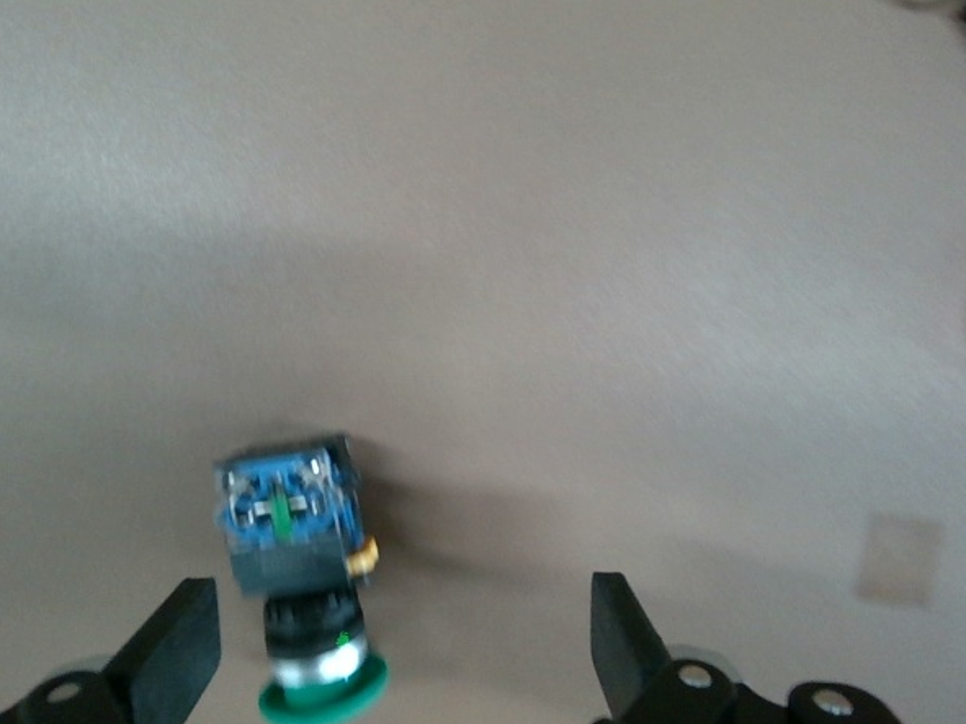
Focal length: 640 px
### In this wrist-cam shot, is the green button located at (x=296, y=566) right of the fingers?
No.

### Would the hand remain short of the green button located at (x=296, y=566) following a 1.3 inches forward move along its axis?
No.

